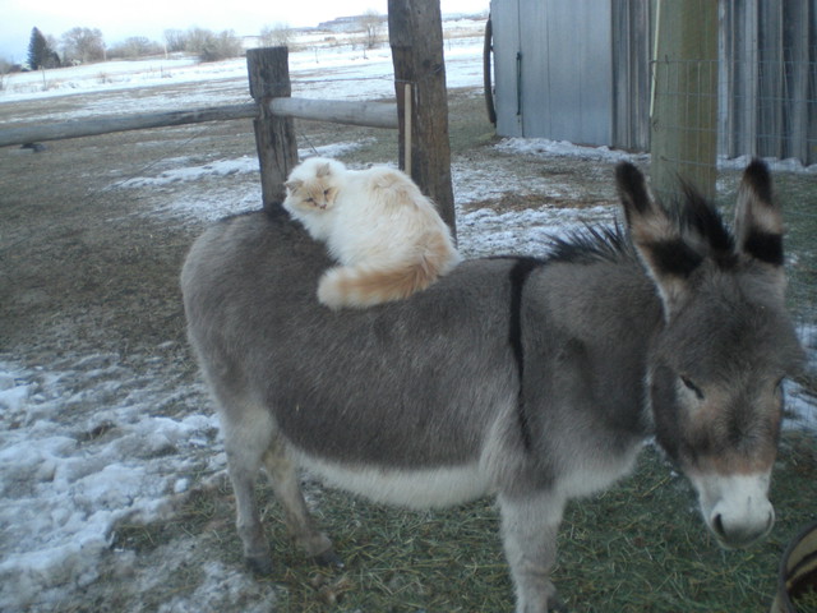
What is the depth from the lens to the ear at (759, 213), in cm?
166.0
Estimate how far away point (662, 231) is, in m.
1.583
